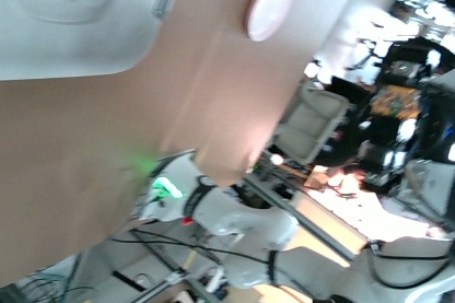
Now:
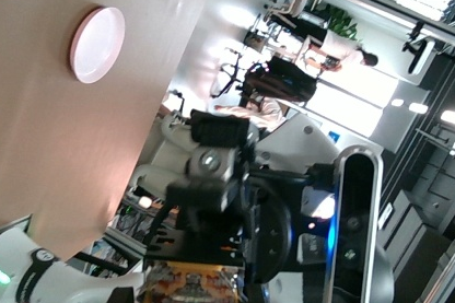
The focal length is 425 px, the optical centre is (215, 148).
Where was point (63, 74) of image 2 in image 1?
[240, 32]
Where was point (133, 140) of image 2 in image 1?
[280, 98]
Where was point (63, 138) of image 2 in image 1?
[230, 87]
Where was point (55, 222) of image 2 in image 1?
[210, 159]
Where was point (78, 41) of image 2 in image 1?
[255, 3]
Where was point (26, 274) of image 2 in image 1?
[193, 193]
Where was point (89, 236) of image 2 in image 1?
[232, 178]
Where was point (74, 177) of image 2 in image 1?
[231, 123]
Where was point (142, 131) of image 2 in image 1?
[288, 91]
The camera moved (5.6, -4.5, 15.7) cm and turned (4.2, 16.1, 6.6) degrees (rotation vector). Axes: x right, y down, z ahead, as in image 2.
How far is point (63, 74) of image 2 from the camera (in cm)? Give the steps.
In image 1: (240, 32)
Lens distortion: small
With the camera's turn undone = (240, 32) rotated by (-4.2, -16.1, -6.6) degrees = (108, 67)
Shift in x = 108 - 63 = 45 px
Pixels from centre = 108 - 215 = -107 px
Depth = (focal length * move right - pixels from centre * move ahead) / shift = (425 * 5.6 - (-107) * 15.7) / 45 = (2380 - (-1679.9)) / 45 = 4059.9 / 45 = 90.2 cm
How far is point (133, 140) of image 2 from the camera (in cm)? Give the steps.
In image 1: (280, 98)
Lens distortion: small
With the camera's turn undone = (280, 98) rotated by (-4.2, -16.1, -6.6) degrees = (156, 129)
Shift in x = 156 - 133 = 23 px
Pixels from centre = 156 - 215 = -59 px
Depth = (focal length * move right - pixels from centre * move ahead) / shift = (425 * 5.6 - (-59) * 15.7) / 23 = (2380 - (-926.3)) / 23 = 3306.3 / 23 = 143.8 cm
